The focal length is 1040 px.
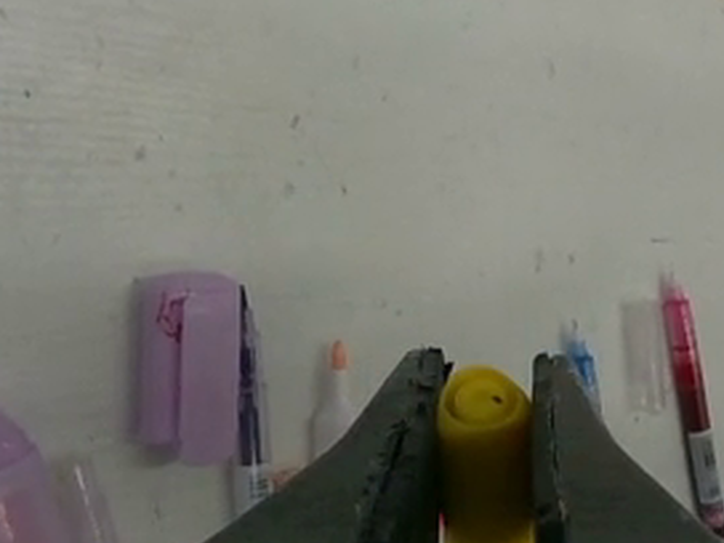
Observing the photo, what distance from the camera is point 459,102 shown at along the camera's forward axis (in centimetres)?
32.2

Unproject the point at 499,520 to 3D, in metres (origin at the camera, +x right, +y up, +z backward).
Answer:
(0.019, -0.033, -0.140)

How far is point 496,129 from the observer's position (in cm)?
33.1

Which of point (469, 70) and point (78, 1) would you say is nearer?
point (78, 1)

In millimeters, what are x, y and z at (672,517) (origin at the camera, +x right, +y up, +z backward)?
(27, -21, -88)

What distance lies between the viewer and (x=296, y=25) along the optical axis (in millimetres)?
289

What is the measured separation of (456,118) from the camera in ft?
1.056

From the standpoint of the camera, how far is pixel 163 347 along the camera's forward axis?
0.260 m

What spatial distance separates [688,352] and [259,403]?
178 millimetres

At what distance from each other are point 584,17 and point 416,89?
0.261ft

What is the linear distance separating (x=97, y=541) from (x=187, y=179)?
0.088 meters

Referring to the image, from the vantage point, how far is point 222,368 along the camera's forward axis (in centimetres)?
26.3

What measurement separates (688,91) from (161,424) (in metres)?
0.237

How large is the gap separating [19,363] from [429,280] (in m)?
0.117

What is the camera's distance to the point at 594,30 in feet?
1.166

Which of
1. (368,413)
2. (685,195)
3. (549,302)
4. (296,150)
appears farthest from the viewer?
(685,195)

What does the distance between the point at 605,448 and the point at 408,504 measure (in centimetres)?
2.3

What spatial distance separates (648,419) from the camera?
1.239 feet

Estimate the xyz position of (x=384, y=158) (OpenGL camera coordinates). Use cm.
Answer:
(0.7, 3.3, -30.7)

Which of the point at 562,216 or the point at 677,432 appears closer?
the point at 562,216

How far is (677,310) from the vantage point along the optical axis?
0.378 m

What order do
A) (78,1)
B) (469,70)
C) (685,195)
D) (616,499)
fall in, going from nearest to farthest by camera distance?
1. (616,499)
2. (78,1)
3. (469,70)
4. (685,195)

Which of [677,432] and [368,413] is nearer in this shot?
[368,413]
